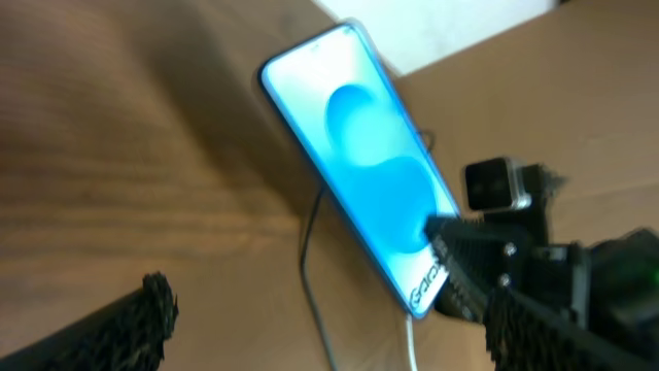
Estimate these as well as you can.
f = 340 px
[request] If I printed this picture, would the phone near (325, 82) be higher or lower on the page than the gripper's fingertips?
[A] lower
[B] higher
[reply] B
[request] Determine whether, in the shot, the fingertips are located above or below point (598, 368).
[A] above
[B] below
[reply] A
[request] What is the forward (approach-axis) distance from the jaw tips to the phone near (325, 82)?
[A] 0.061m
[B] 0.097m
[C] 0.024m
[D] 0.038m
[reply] B
